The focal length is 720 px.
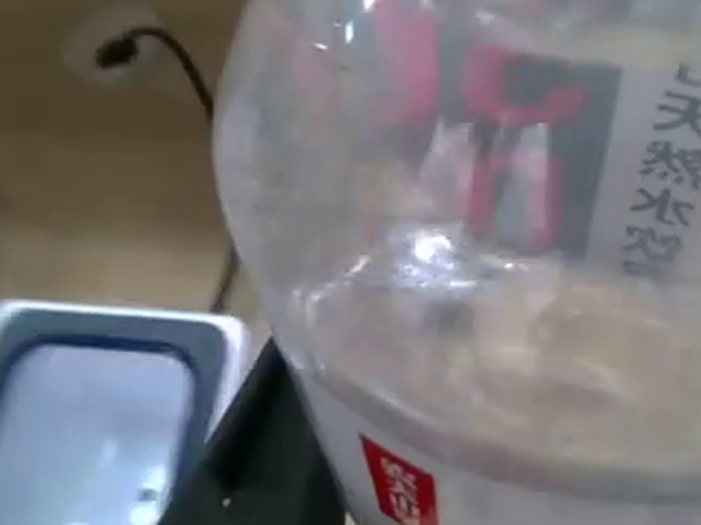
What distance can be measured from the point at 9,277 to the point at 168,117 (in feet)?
0.361

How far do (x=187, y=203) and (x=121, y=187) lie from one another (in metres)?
0.037

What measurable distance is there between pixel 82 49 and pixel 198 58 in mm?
71

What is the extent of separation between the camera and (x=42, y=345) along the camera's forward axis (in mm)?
246

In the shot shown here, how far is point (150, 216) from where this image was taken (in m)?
0.360

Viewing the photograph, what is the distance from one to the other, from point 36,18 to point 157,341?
309 millimetres

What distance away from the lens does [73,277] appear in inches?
13.78

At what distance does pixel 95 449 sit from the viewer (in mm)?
223

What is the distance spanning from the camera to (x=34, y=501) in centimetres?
22.0

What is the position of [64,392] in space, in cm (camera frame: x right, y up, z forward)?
(-8.7, -4.1, 23.5)

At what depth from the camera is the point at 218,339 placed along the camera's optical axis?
22.6 centimetres

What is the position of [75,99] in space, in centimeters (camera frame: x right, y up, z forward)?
(-14.4, 8.6, 41.6)

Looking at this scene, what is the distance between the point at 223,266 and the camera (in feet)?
1.093

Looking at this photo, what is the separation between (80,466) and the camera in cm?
22.1

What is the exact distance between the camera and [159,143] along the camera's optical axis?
1.264ft

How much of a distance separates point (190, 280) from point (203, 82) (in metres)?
0.126

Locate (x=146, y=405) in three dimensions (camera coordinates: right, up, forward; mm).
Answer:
(-60, -43, 224)

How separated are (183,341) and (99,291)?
5.05 inches
